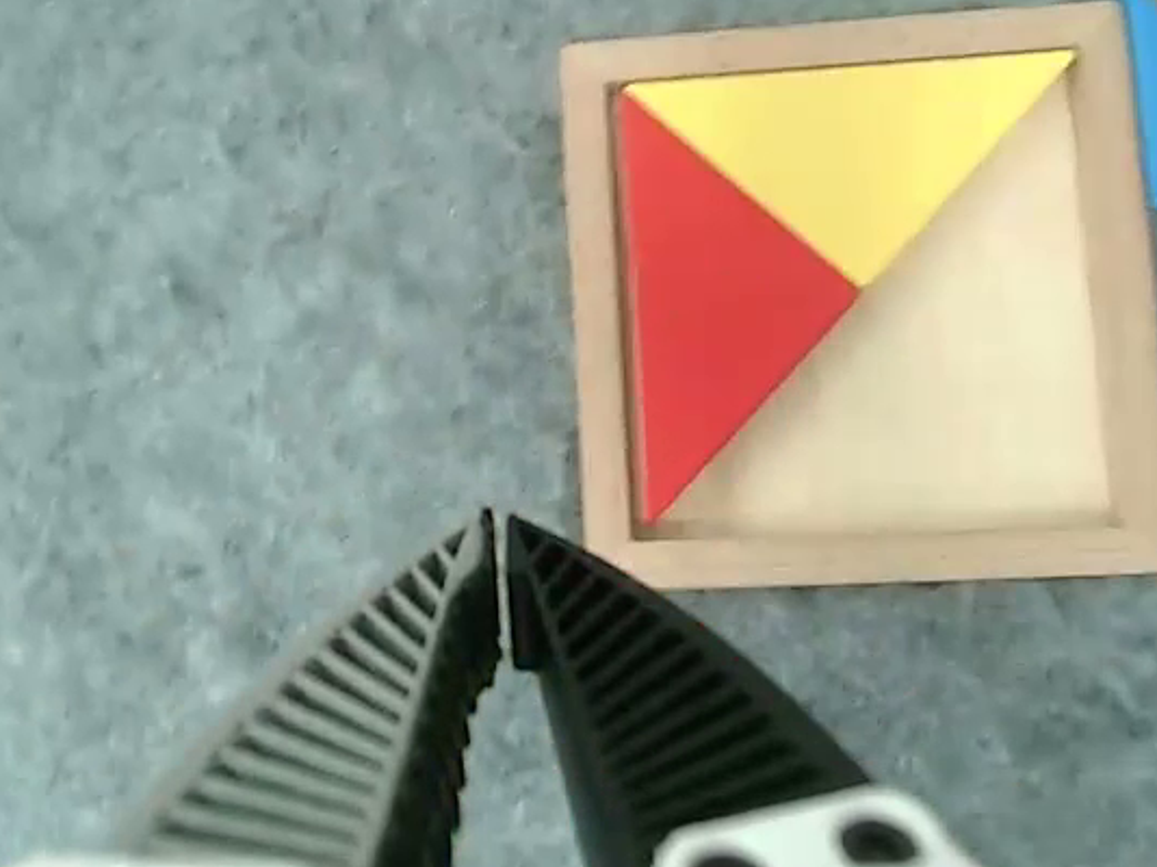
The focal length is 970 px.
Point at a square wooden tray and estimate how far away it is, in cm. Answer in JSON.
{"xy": [1132, 330], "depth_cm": 19.3}
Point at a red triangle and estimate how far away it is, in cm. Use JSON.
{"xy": [722, 308], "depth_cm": 20.0}
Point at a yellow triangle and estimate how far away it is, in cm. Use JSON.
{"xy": [850, 131], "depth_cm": 20.1}
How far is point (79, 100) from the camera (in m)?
0.225
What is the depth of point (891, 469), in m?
0.197
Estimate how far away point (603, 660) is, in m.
0.101
